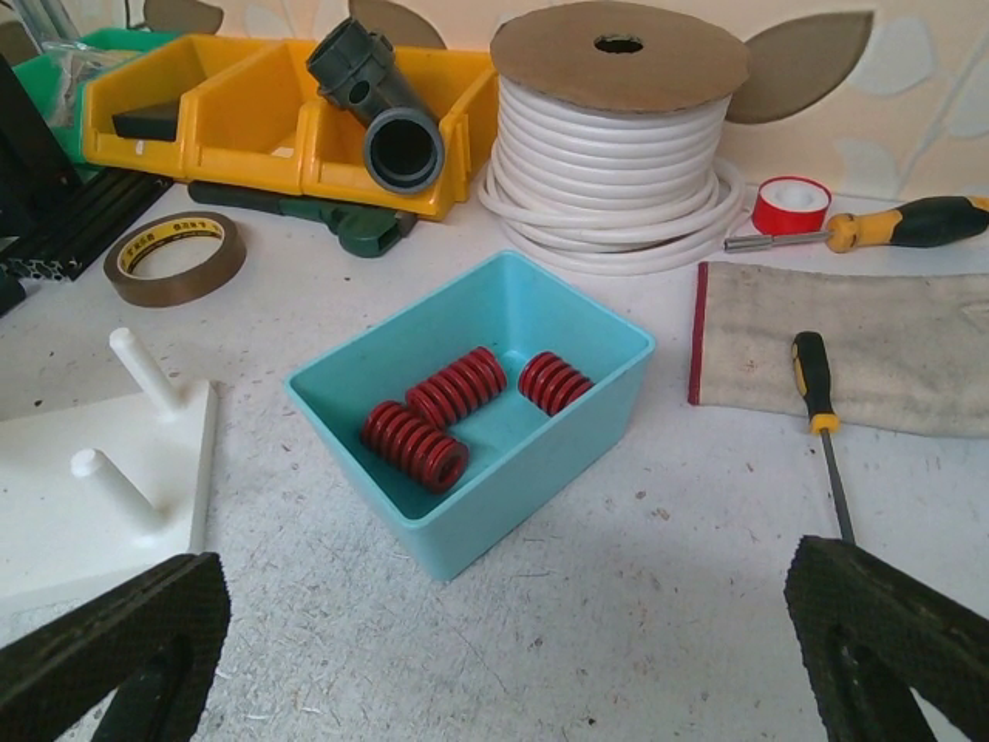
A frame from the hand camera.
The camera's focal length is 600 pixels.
The depth at the bin at pixel (509, 509) is 271 millimeters.
Lining my fingers up with the bin at pixel (509, 509) takes a sideways move of 5 millimeters to the right.
